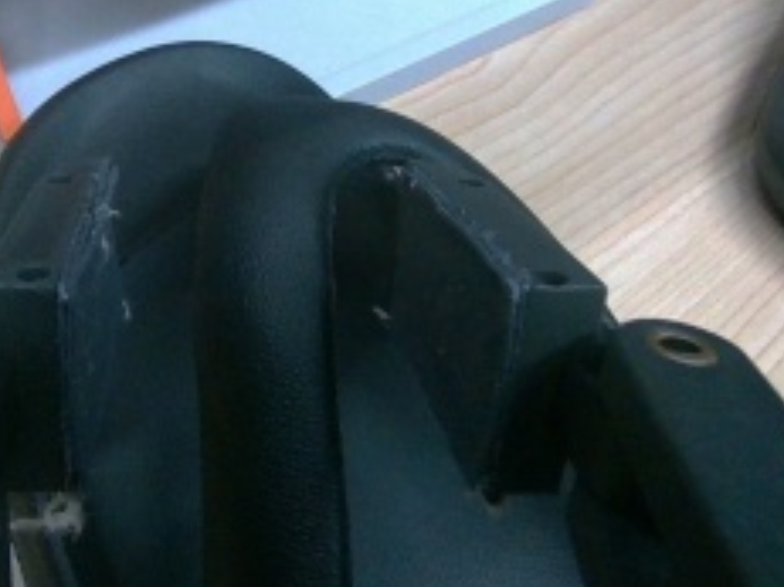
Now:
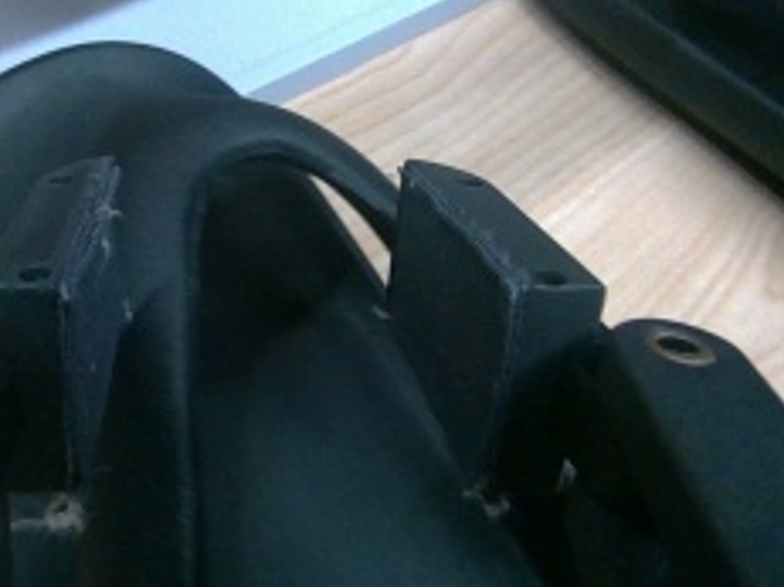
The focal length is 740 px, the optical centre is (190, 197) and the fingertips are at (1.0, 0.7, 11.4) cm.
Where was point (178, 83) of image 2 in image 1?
[271, 84]
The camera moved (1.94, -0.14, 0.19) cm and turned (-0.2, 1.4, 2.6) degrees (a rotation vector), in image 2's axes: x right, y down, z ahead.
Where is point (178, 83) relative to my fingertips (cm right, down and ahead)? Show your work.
Same point in image 1: (271, 84)
Lens distortion: small
With the camera's turn undone = (271, 84) rotated by (0.2, -1.4, -2.6) degrees = (248, 78)
Shift in x = 248 - 178 = 70 px
Pixels from centre = 248 - 190 = 58 px
Depth = (focal length * move right - pixels from centre * move ahead) / shift = (740 * 1.94 - 58 * 0.19) / 70 = (1435.6 - 11.02) / 70 = 1424.58 / 70 = 20.4 cm
Right of the camera = (x - centre x) * depth / focal length = (178 - 190) * 20.4 / 740 = -0.3 cm
Down from the camera = (y - centre y) * depth / focal length = (83 - 197) * 20.4 / 740 = -3.1 cm
From the fingertips = (right, down, depth) - fingertips = (-0.3, -3.1, 20.4) - (1.0, 0.7, 11.4) = (-1.3, -3.8, 9.0) cm
Between the fingers? no
